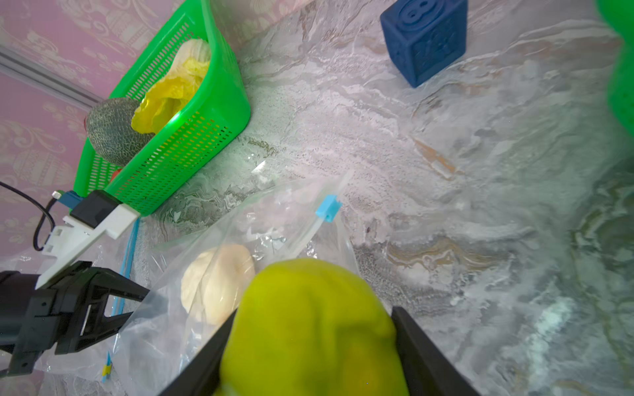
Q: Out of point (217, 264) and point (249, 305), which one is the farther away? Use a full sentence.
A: In this photo, of point (217, 264) and point (249, 305), the more distant one is point (217, 264).
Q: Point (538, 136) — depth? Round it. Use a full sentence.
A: As far as I can tell, point (538, 136) is 17 cm from the camera.
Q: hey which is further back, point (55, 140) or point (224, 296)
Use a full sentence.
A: Given point (55, 140) and point (224, 296), the farther one from the lens is point (55, 140).
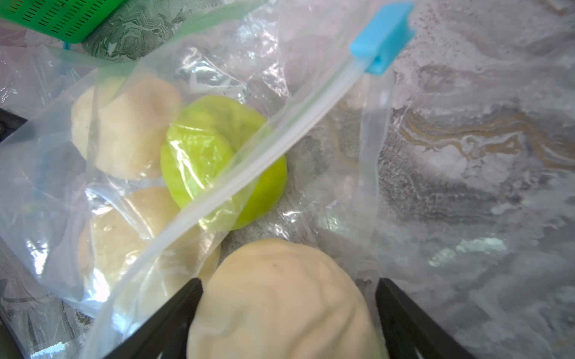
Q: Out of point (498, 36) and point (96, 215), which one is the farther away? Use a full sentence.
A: In this photo, of point (498, 36) and point (96, 215), the more distant one is point (96, 215).
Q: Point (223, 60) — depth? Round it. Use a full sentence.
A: As far as I can tell, point (223, 60) is 18 cm from the camera.
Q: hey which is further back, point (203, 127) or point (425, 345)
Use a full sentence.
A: Given point (203, 127) and point (425, 345), the farther one from the lens is point (203, 127).
